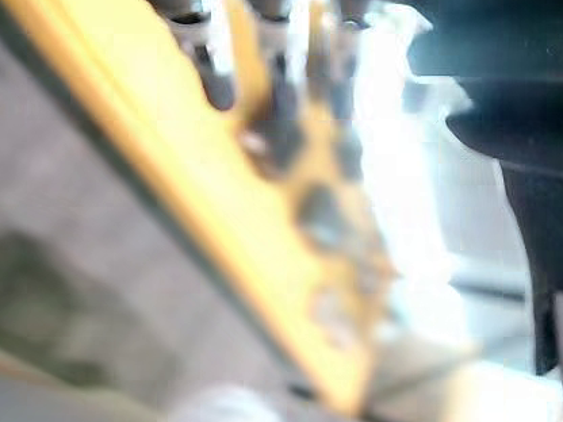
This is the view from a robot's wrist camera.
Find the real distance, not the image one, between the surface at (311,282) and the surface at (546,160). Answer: Approx. 737 mm
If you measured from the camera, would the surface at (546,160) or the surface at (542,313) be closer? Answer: The surface at (546,160)
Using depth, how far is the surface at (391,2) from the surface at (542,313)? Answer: Approx. 71 mm
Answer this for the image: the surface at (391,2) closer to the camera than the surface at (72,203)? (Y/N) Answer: Y
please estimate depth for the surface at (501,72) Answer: Approx. 59 mm
